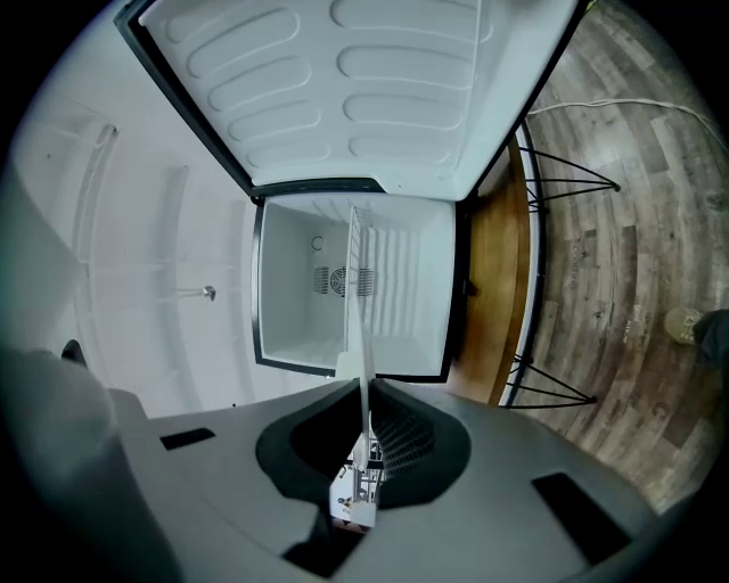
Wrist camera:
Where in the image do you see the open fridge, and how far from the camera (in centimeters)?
401,285, 57.1 centimetres
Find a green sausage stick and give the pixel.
I don't see any green sausage stick in this image.
